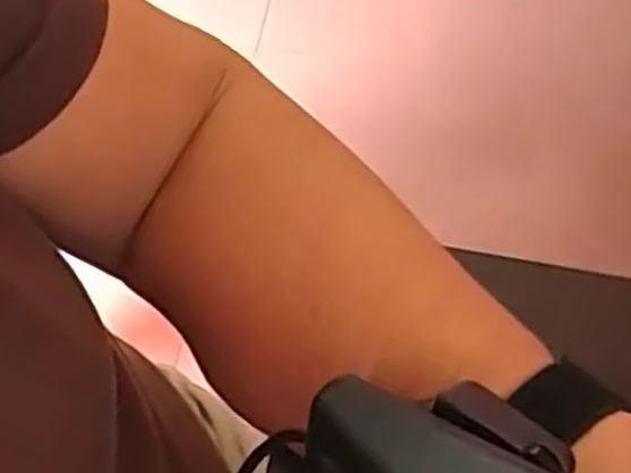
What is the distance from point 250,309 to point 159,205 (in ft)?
0.167

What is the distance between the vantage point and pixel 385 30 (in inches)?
65.53

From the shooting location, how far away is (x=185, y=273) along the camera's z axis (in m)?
0.302

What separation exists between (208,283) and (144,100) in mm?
63

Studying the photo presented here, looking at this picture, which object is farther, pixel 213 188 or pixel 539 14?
pixel 539 14

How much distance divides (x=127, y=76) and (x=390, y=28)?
1.428m

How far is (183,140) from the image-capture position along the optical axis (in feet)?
0.989

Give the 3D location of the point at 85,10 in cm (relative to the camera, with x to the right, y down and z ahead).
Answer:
(-6.8, -6.7, 26.2)

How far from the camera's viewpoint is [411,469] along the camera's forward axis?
0.677 feet

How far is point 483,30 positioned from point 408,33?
0.466 feet

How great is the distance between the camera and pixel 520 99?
5.308 ft

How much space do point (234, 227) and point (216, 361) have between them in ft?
0.166

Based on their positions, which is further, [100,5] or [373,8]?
[373,8]

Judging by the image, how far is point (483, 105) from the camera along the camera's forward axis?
165.3cm

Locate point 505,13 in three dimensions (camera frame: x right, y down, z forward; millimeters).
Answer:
(322, -380, 1546)

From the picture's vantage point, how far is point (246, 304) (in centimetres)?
28.5

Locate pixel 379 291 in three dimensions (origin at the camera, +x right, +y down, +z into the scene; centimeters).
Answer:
(1.8, 1.6, 26.4)

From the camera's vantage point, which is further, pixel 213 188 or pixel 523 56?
pixel 523 56

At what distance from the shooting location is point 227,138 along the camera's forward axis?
0.301m

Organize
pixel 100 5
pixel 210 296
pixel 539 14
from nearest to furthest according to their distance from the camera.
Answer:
pixel 100 5
pixel 210 296
pixel 539 14

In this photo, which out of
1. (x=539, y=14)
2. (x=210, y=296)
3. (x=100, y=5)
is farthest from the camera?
(x=539, y=14)

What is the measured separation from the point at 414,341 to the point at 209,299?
0.241 ft

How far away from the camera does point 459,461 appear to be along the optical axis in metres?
0.205
